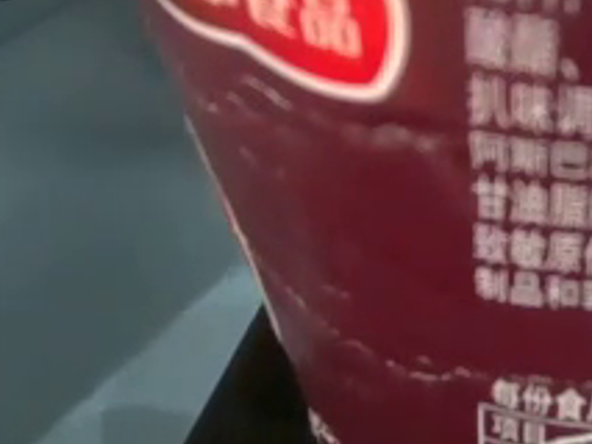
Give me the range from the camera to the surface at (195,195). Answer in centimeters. 31.9 cm
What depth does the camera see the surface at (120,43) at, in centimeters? 38.3 cm
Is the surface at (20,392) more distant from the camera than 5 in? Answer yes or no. Yes
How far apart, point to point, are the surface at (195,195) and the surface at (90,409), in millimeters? 84 mm
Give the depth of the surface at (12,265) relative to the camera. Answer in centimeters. 30.2 cm
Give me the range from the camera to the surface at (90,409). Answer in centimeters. 26.5 cm
